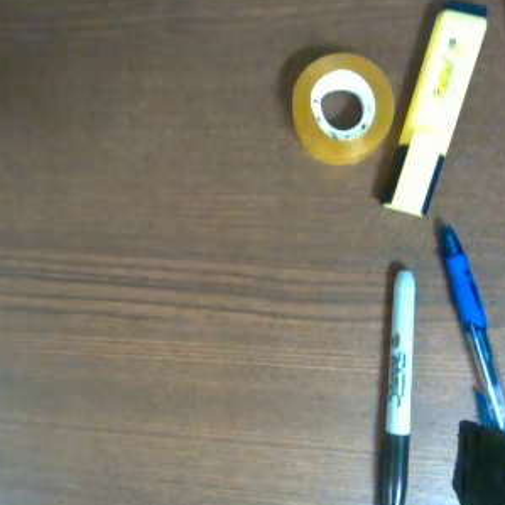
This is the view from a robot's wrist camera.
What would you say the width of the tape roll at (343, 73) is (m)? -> approx. 0.053 meters
